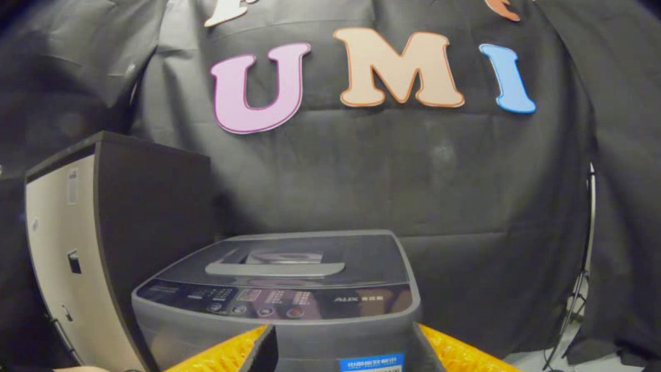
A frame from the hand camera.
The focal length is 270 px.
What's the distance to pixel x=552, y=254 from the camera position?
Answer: 63.3 cm
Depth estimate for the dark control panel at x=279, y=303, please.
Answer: 25.3 cm
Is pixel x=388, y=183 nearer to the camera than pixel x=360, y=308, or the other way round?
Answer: pixel x=360, y=308
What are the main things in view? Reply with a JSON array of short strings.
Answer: ["top-loading washing machine", "cabinet", "black cloth backdrop", "decorative letters", "yellow gripper fingers"]
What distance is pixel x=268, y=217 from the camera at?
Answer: 68.0 cm
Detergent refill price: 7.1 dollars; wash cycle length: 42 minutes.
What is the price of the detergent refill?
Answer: The detergent refill costs 7.1 dollars.
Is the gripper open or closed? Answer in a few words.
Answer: It is open.
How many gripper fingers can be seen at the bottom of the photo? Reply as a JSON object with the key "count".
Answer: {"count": 2}
